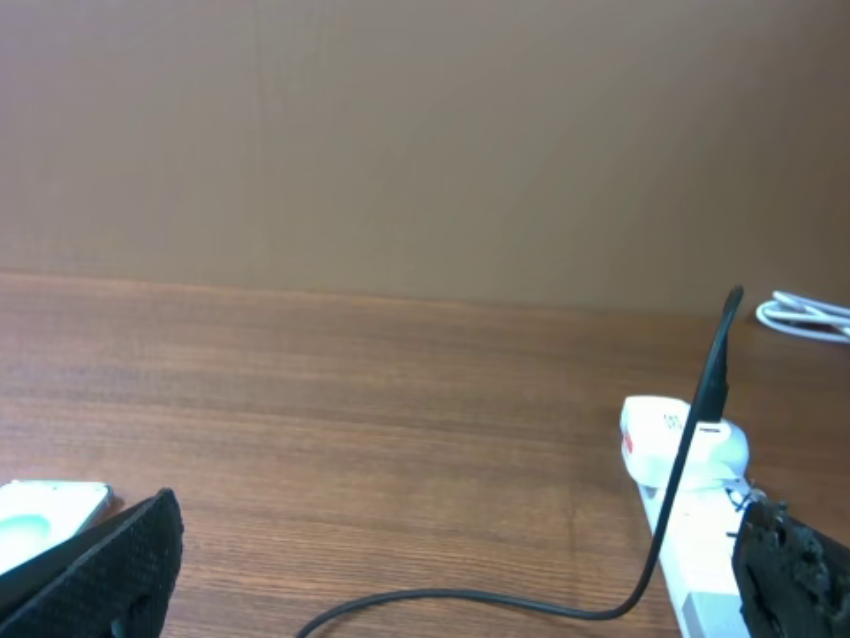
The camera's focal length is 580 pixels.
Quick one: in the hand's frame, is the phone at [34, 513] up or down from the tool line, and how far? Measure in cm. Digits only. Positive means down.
+16.3
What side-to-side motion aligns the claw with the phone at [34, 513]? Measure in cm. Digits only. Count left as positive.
+24.2
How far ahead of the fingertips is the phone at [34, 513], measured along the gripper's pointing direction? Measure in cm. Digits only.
17.4
